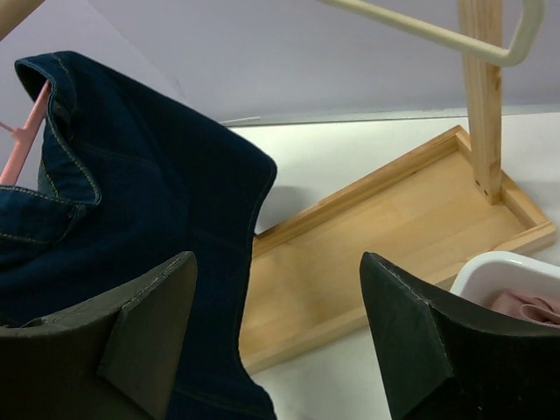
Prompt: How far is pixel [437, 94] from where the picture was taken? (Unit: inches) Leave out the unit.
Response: 26.9

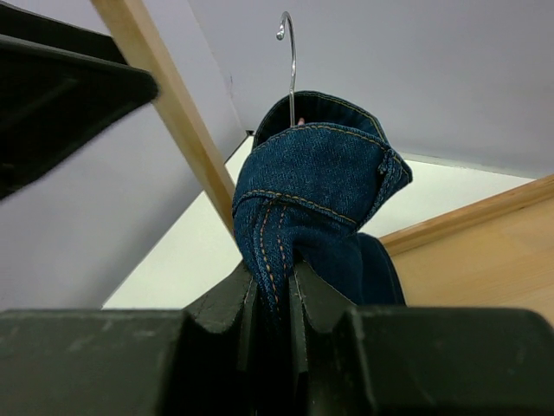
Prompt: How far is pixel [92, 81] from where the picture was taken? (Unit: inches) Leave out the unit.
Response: 5.7

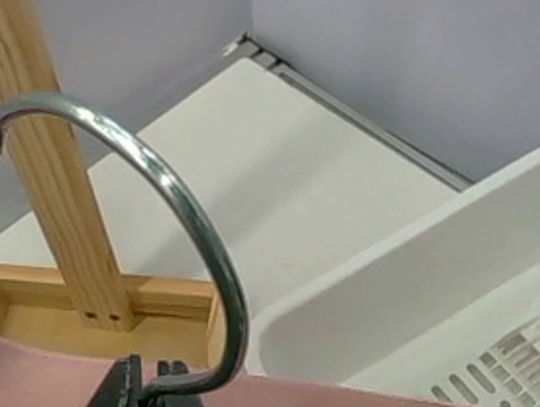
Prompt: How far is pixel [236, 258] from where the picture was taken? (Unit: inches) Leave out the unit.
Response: 29.7

